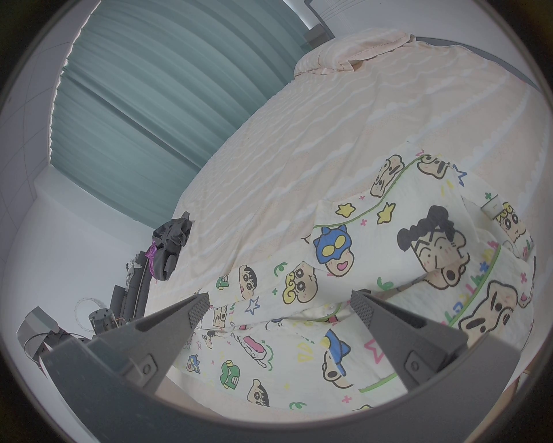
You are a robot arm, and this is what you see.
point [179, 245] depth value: 22.7 inches.
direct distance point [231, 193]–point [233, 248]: 8.0 inches.
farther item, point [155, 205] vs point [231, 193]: Point [155, 205].
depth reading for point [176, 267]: 20.3 inches.
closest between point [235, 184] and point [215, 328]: Point [215, 328].
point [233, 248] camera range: 11.6 inches.
